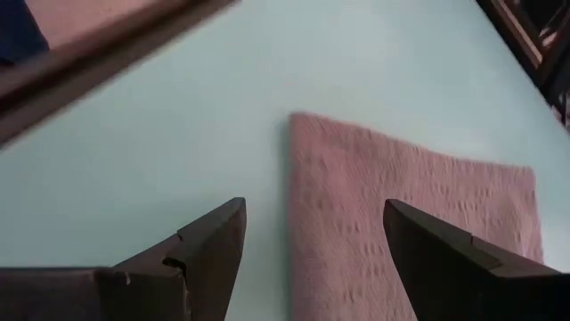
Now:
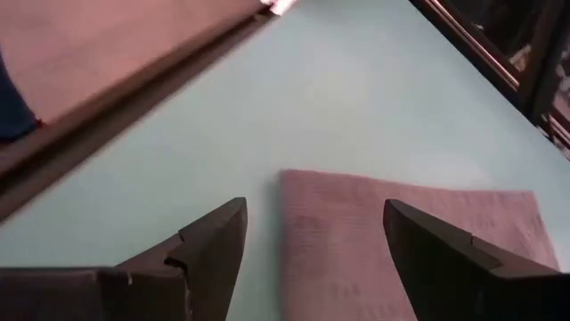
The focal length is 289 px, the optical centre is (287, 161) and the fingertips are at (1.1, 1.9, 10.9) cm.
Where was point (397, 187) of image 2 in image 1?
[402, 146]
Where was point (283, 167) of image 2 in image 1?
[294, 108]
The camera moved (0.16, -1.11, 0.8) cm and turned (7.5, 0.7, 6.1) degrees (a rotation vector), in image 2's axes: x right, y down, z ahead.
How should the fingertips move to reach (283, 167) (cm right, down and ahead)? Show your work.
In image 1: (294, 108)
Lens distortion: small
Without the rotation = (294, 108) rotated by (-7.5, -0.7, -6.1) degrees = (287, 146)
Disparity in y = 146 - 167 = -21 px
Pixels from centre = 146 - 161 = -15 px
Depth = (focal length * move down - pixels from centre * move ahead) / disparity = (289 * (-1.11) - (-15) * 0.8) / (-21) = (-320.79 - (-12)) / (-21) = -308.79 / (-21) = 14.7 cm
Right of the camera = (x - centre x) * depth / focal length = (283 - 287) * 14.7 / 289 = -0.2 cm
Down from the camera = (y - centre y) * depth / focal length = (167 - 161) * 14.7 / 289 = 0.3 cm
Offset = (right, down, depth) - fingertips = (-0.2, 0.3, 14.7) - (1.1, 1.9, 10.9) = (-1.3, -1.6, 3.8) cm
If I closed now, would that point be between the fingertips? no
